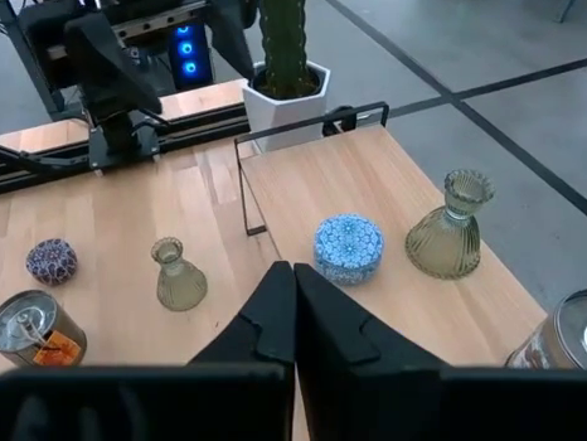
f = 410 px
1. gripper aperture needed for the blue patterned candle holder at column 349, row 240?
(A) 5.9 centimeters (B) 26.7 centimeters (C) 12.6 centimeters (D) 56.5 centimeters
(A) 5.9 centimeters
2. Estimate how far from the lens the blue patterned candle holder at column 349, row 240 is.
(A) 76.0 centimeters (B) 36.9 centimeters
(B) 36.9 centimeters
